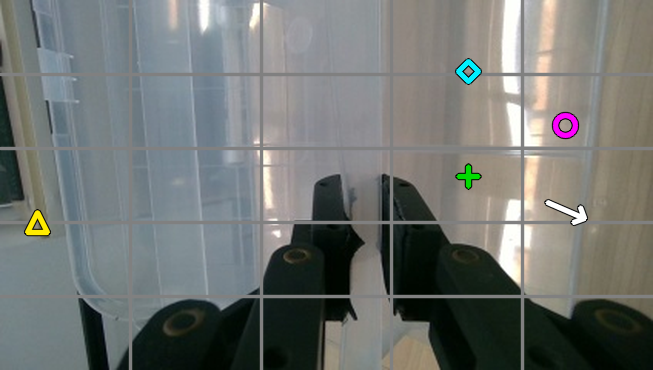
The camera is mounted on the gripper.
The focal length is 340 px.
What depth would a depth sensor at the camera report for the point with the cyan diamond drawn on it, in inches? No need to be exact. roughly 10 inches
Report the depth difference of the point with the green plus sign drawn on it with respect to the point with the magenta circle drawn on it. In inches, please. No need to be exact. roughly 2 inches
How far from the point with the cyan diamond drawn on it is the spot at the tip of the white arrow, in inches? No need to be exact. roughly 5 inches
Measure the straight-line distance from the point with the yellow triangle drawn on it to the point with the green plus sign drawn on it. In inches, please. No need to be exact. roughly 52 inches
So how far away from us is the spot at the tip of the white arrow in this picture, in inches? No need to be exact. roughly 9 inches
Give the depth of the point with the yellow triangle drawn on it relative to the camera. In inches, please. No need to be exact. roughly 42 inches
